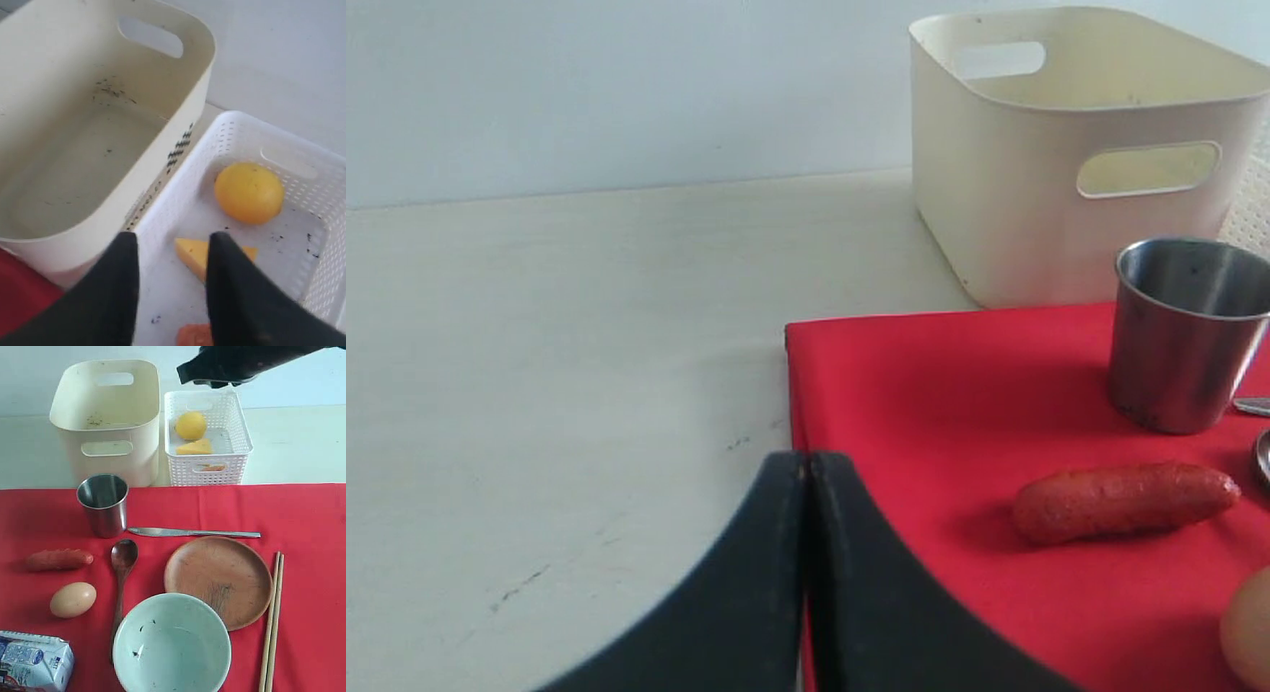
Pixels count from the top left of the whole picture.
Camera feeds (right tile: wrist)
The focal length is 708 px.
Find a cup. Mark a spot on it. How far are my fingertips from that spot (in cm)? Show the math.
Where the fingertips would meet: at (815, 503), depth ≈ 12.0 cm
Cup: at (1184, 334), depth ≈ 34.3 cm
Ahead = object depth − fingertip depth = 34.3 − 12.0 = 22.3 cm
Right of the fingertips ≈ 17.9 cm
Down from the fingertips ≈ -2.2 cm
Distance = √(ahead² + right² + down²) = √(22.3² + 17.9² + (-2.2)²) = 28.7 cm
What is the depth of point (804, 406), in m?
0.390
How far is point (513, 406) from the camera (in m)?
0.423
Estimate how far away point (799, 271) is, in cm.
54.7
